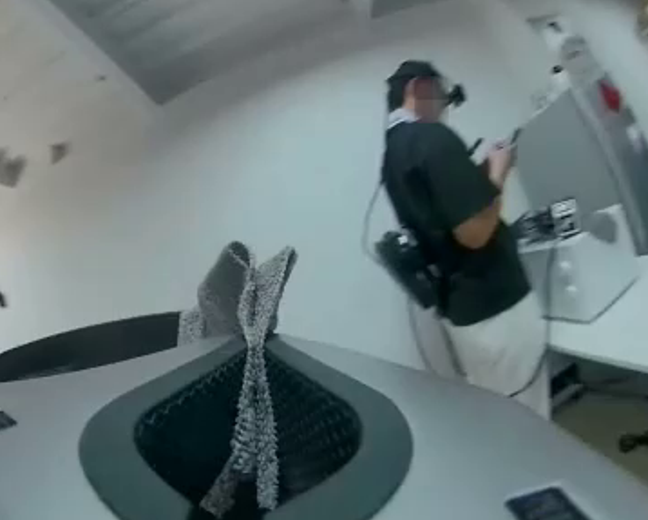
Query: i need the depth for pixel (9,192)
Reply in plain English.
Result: It's 2.28 m away.
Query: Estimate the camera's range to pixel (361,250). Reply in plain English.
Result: Pixel (361,250) sits about 2.23 m away.
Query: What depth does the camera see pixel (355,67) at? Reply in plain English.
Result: I'd estimate 2.25 m.
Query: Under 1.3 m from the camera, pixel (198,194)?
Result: Nope
